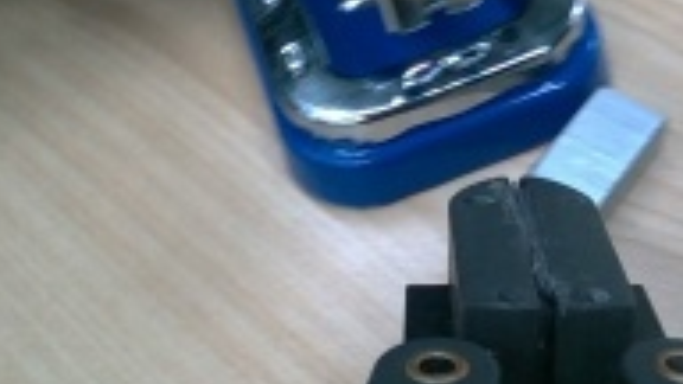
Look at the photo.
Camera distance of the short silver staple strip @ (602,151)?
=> Approximately 12 centimeters.
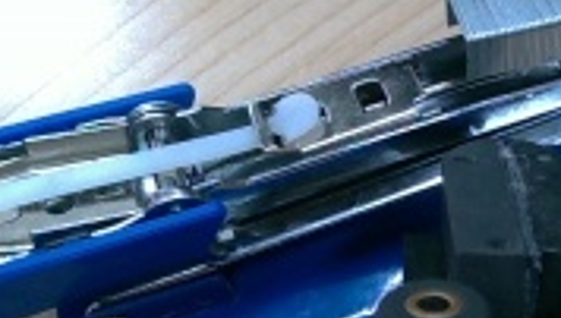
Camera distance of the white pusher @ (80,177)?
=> Approximately 10 centimeters.
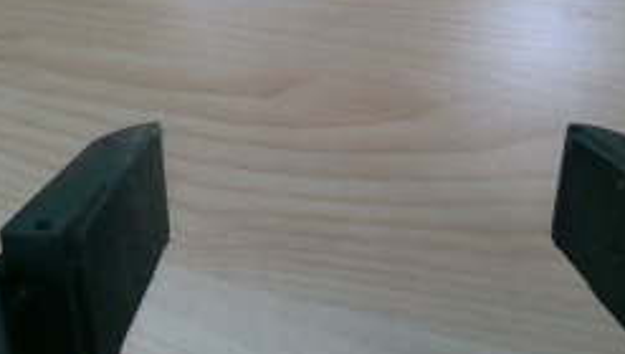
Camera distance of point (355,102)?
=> Approximately 20 centimeters.
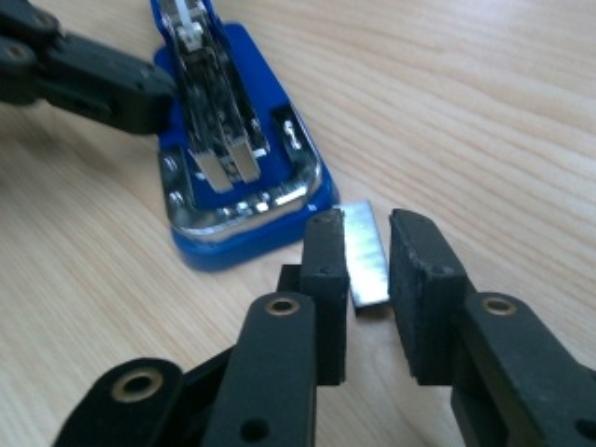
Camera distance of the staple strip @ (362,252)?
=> Approximately 11 centimeters.
